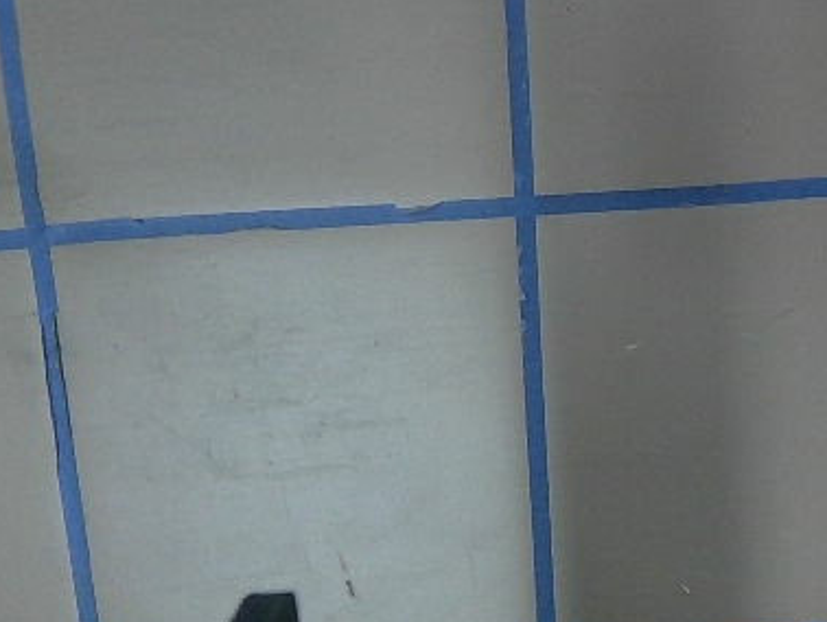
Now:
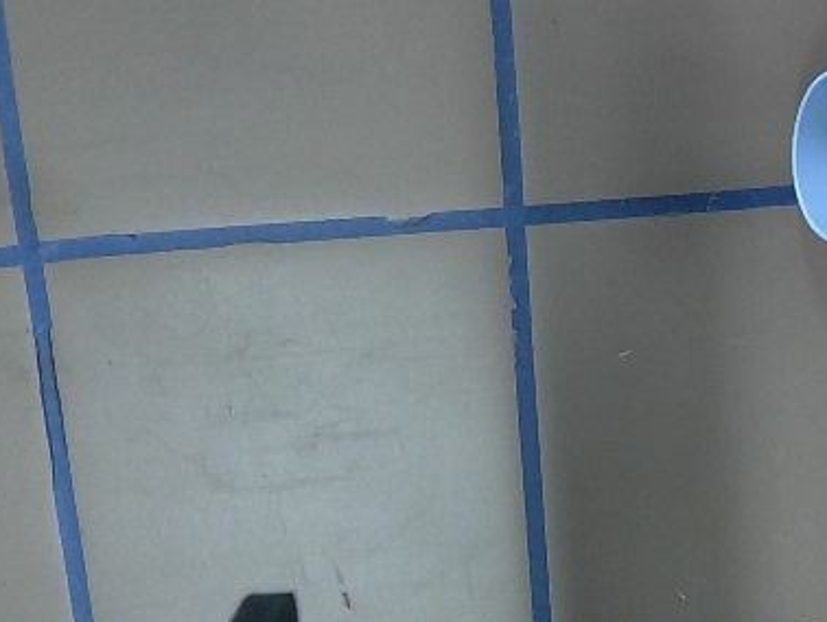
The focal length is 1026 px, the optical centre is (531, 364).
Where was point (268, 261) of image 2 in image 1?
[276, 248]
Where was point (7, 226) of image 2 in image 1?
[13, 209]
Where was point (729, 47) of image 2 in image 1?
[744, 38]
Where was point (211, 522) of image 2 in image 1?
[215, 508]
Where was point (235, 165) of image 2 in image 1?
[244, 150]
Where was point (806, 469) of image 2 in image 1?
[813, 465]
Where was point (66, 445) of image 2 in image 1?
[71, 429]
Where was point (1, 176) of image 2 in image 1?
[8, 158]
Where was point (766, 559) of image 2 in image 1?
[772, 554]
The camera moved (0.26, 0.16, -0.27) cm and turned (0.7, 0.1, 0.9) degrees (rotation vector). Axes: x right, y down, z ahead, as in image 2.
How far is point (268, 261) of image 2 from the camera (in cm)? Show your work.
Same point in image 1: (276, 248)
Lens distortion: small
Corrected for the turn = (276, 248) rotated by (-0.7, -0.1, -0.9) degrees = (273, 265)
Shift in x = 273 − 268 = 5 px, too small to triangulate
Depth by eye ≈ 50.2 cm
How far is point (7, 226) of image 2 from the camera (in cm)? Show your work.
Same point in image 1: (13, 209)
Lens distortion: small
Corrected for the turn = (13, 209) rotated by (-0.7, -0.1, -0.9) degrees = (9, 230)
Shift in y = 230 − 226 = 4 px, too small to triangulate
Depth by eye ≈ 49.4 cm
